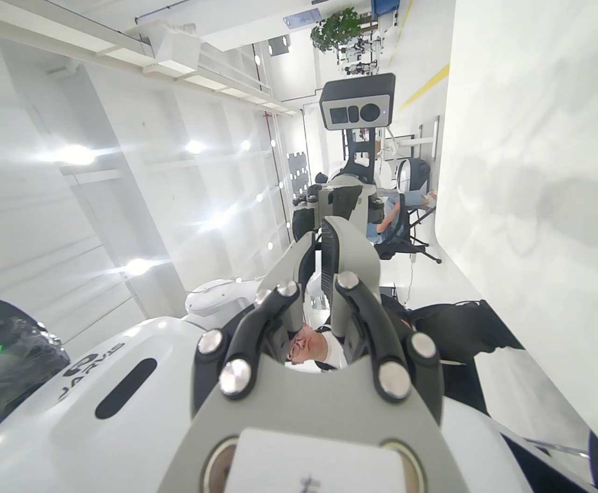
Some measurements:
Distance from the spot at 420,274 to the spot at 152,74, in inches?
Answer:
214.9 in.
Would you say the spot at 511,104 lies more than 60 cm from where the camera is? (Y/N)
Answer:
N.
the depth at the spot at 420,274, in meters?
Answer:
3.163 m.
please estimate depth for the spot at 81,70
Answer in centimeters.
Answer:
275.1 cm.
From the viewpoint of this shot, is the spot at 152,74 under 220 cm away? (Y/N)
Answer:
N.
